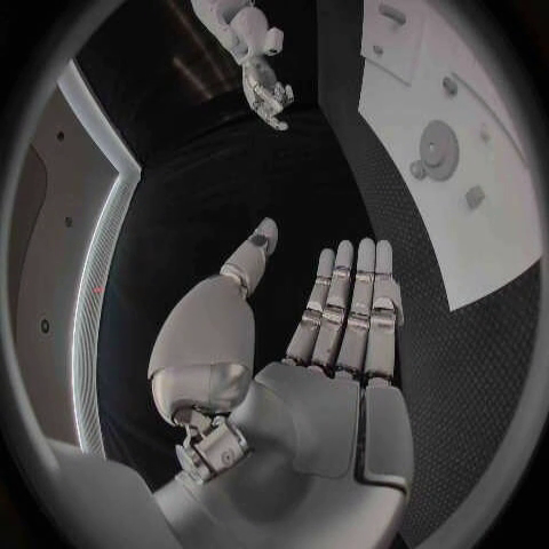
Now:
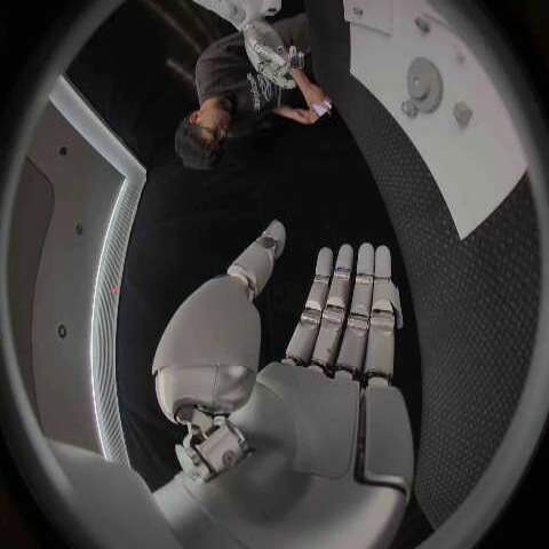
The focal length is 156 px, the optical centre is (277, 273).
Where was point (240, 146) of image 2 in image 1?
[238, 159]
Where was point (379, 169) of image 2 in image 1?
[376, 214]
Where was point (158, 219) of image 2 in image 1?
[149, 221]
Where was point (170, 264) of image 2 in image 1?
[158, 272]
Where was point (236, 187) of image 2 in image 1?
[230, 201]
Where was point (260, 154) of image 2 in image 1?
[256, 171]
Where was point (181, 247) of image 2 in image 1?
[170, 256]
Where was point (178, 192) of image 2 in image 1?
[172, 197]
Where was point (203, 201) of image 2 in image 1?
[195, 211]
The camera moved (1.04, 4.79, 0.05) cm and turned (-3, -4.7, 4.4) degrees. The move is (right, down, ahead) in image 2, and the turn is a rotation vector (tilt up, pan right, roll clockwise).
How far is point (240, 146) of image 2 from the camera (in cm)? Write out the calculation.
Same point in image 1: (238, 159)
Lens distortion: too large to triangulate
Depth by eye ~ 94.8 cm
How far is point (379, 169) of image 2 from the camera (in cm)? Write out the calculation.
Same point in image 1: (376, 214)
Lens distortion: too large to triangulate
Depth by eye ~ 28.3 cm
